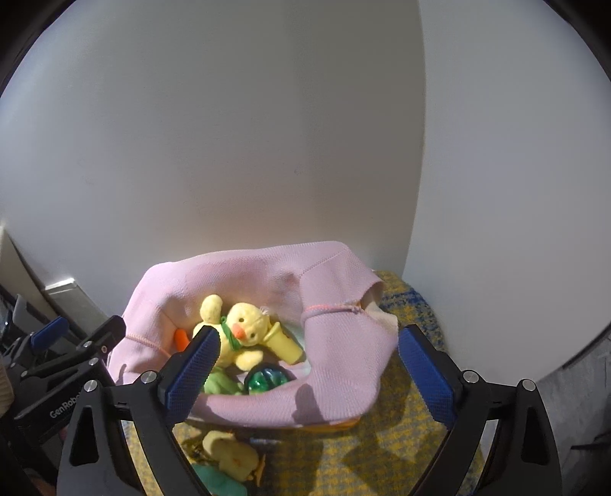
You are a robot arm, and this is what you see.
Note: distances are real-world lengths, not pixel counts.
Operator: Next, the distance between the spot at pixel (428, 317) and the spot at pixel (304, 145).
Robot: 33.8 centimetres
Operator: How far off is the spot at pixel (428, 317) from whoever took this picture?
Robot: 34.6 centimetres
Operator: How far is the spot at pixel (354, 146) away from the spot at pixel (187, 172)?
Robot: 26.3 centimetres
